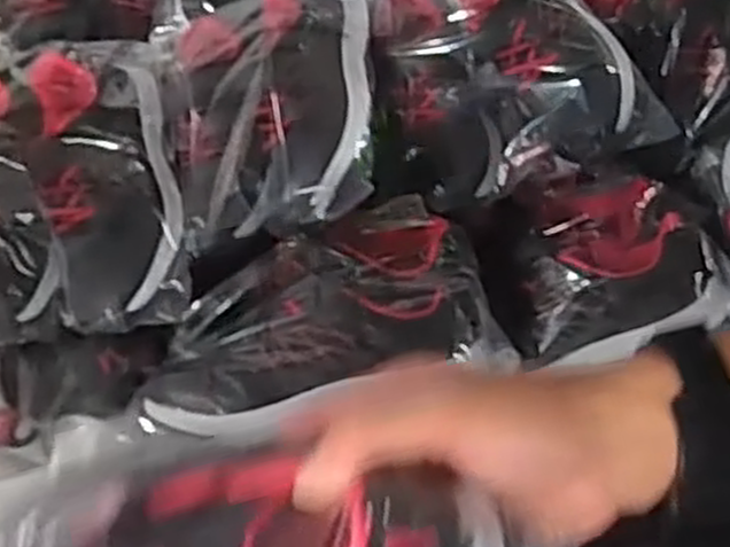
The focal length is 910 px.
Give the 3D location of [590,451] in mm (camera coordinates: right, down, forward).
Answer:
(85, 65, 341)

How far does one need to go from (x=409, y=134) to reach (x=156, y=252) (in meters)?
0.213

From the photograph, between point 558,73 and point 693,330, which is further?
point 558,73

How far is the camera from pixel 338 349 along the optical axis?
24.86 inches

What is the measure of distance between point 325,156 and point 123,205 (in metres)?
0.153

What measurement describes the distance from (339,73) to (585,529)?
0.448 m

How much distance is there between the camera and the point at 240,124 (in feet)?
2.328

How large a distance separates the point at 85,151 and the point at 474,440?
1.571ft

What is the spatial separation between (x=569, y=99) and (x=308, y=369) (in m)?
0.281

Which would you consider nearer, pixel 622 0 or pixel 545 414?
pixel 545 414

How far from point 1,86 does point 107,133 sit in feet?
0.387

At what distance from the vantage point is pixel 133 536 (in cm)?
34.4

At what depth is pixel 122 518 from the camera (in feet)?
1.136

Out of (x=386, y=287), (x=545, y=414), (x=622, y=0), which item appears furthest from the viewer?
(x=622, y=0)

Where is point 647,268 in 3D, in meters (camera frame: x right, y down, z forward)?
(0.204, -0.003, 0.640)

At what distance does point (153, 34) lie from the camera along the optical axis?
86.3cm

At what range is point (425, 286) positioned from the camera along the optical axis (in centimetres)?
65.1

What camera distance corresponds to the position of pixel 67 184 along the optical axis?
0.706 meters

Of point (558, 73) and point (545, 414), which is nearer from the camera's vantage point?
point (545, 414)

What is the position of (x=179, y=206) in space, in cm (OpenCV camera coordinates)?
(-13.9, -5.3, 72.1)

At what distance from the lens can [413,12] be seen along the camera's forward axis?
2.529 ft

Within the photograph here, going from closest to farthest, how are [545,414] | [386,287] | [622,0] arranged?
[545,414] < [386,287] < [622,0]

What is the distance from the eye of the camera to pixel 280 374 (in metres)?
0.630
